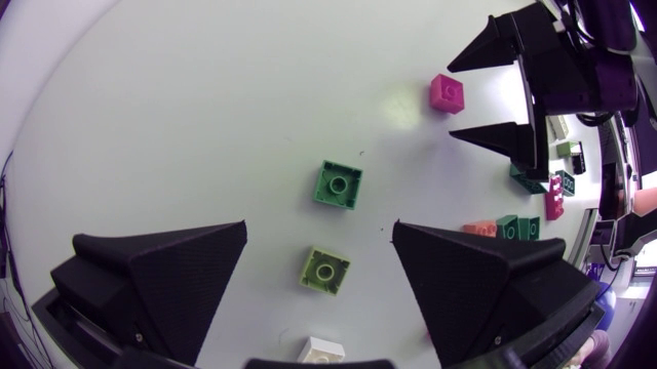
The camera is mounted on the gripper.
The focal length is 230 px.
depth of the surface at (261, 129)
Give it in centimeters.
roughly 19.9 cm
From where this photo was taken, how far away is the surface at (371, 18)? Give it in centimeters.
roughly 23.1 cm
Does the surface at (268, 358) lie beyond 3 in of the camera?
yes
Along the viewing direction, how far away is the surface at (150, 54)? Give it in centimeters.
roughly 20.5 cm
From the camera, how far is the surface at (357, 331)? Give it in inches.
roughly 6.9 in
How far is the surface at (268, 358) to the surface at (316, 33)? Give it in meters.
roughly 0.334 m
